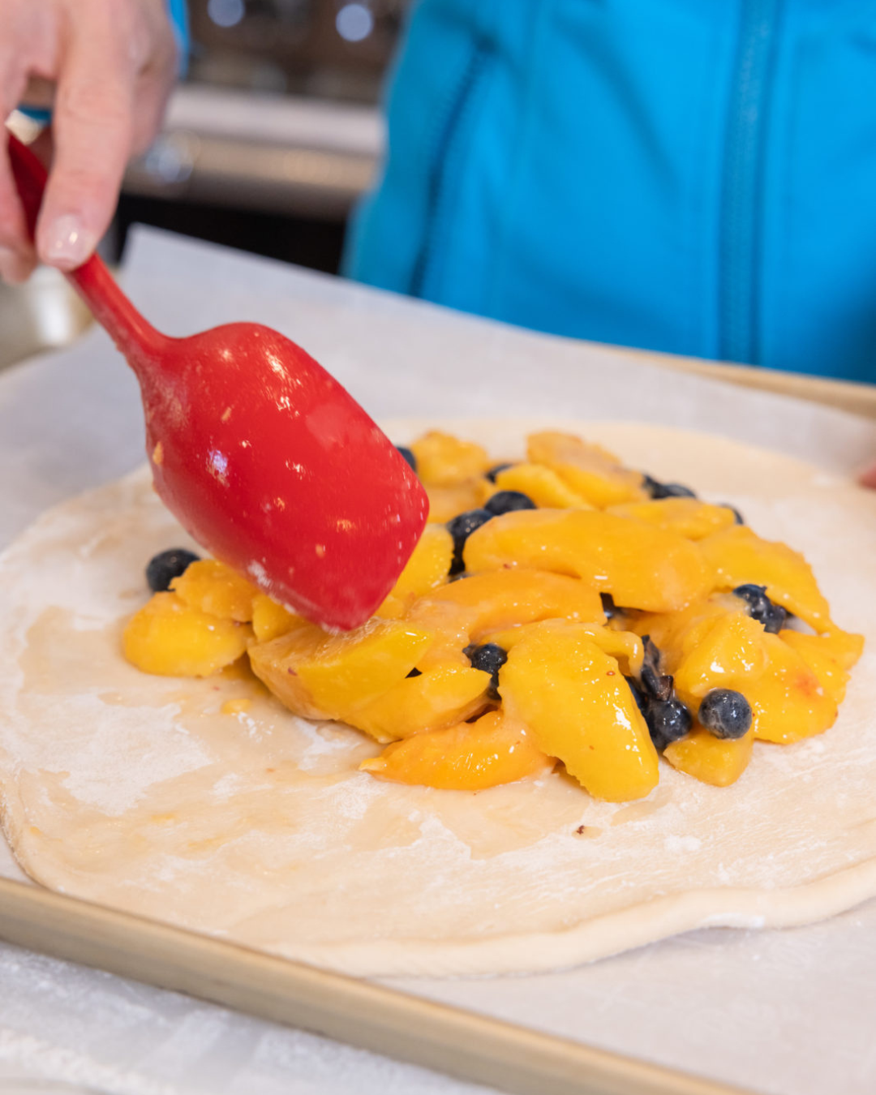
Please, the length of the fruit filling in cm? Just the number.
19.4
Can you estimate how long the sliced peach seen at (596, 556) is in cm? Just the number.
6.6
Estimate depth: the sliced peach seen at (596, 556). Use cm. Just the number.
44.5
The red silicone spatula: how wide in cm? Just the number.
5.3
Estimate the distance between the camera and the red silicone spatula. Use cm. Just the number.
41.2
